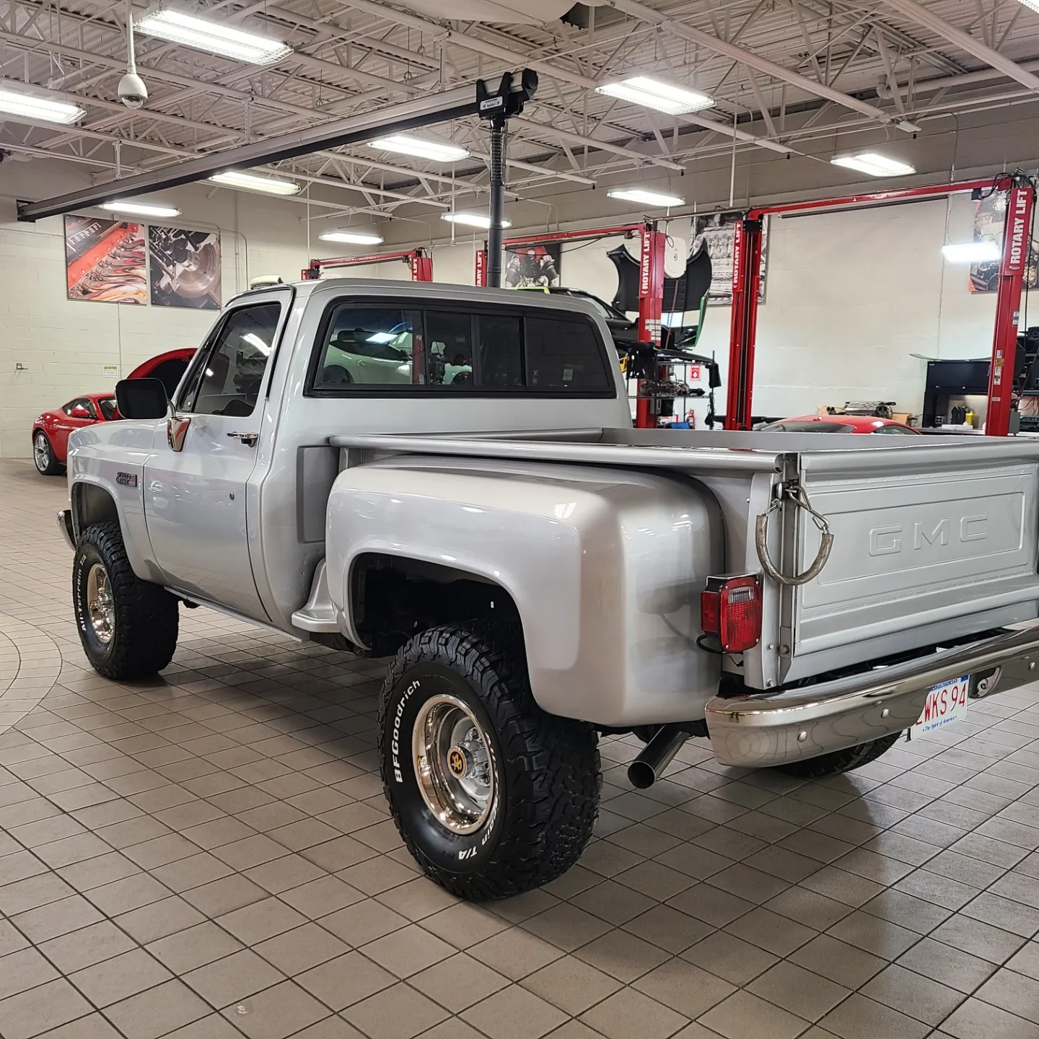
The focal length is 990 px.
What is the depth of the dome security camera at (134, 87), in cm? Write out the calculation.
Opposite edges: (132, 70), (132, 108)
True size ≈ 33.5 cm
Size in pixels = 108 - 70 = 38 px
Depth = focal length × true size / size in pixels = 990 × 33.5 / 38 = 872.8 cm
